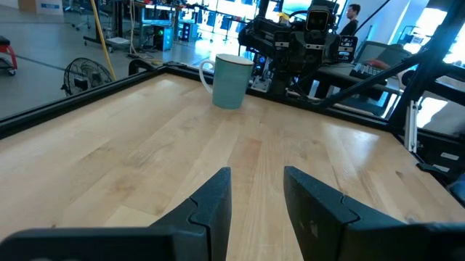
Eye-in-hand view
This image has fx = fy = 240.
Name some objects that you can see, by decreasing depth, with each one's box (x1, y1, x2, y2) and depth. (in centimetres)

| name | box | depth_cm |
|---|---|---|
| office chair | [341, 41, 411, 116] | 196.9 |
| black fan | [61, 58, 112, 96] | 162.1 |
| teal mug | [199, 54, 254, 109] | 55.2 |

